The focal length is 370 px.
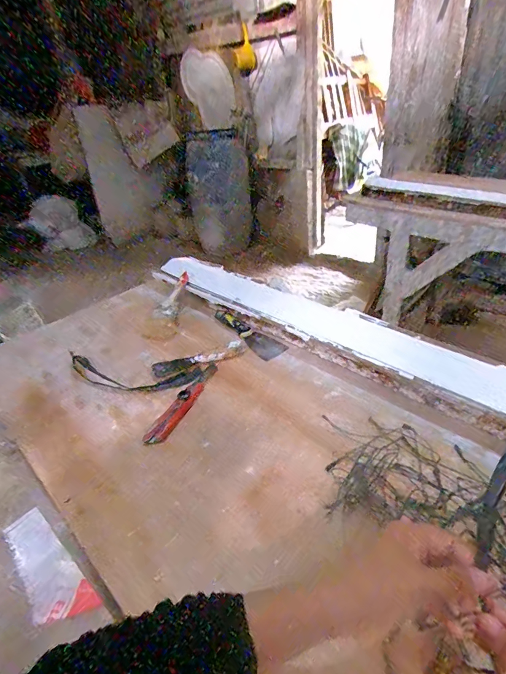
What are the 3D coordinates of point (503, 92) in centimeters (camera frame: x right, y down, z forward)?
(116.7, -114.1, 174.8)

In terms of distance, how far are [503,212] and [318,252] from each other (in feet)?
5.594

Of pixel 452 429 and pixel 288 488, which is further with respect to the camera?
pixel 452 429

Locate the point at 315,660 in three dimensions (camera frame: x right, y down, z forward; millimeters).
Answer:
(56, 288, 334)

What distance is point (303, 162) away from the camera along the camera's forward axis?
2577 millimetres

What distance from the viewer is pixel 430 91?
5.994 feet

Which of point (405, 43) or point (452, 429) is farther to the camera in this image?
point (405, 43)

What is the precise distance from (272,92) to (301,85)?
0.971 ft

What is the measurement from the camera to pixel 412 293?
145.3 cm

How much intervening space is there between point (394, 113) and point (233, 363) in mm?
2017

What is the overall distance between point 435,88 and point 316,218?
1.076 meters

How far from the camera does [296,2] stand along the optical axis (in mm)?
2027

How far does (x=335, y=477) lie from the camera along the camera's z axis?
0.482 m

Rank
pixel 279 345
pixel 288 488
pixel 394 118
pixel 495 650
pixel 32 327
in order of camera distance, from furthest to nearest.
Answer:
pixel 394 118 > pixel 32 327 > pixel 279 345 > pixel 288 488 > pixel 495 650

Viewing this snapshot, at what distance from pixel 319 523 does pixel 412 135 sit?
2.164 m

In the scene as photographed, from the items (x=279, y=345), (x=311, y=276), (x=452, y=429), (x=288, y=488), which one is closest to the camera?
(x=288, y=488)

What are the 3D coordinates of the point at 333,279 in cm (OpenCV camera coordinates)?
(55.6, -39.9, 260.2)

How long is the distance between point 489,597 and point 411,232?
4.136 feet

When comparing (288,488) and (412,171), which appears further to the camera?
(412,171)

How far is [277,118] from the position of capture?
8.385 feet

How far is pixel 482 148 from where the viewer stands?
1.871 meters

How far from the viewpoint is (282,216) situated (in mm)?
2819

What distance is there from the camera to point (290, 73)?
229.6 centimetres
